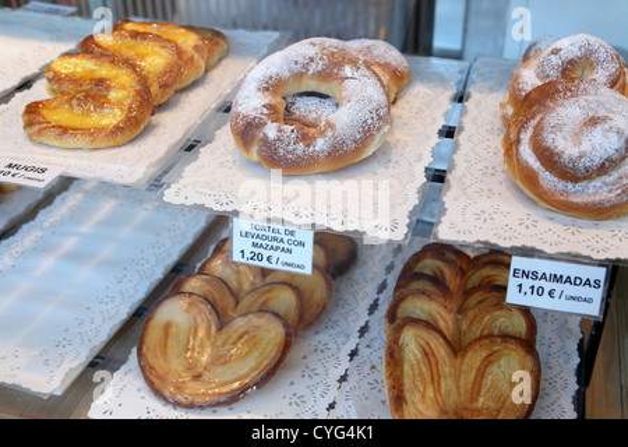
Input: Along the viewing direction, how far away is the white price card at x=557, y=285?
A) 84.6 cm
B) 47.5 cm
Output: A
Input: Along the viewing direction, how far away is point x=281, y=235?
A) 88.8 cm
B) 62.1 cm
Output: A
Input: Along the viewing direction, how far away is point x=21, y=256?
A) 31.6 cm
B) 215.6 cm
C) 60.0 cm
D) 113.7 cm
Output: D
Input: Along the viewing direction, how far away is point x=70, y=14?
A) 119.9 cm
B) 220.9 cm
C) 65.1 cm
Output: A
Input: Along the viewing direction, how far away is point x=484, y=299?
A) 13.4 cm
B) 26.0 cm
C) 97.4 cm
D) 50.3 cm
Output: C
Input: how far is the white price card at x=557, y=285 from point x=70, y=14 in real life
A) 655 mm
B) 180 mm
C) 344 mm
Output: A
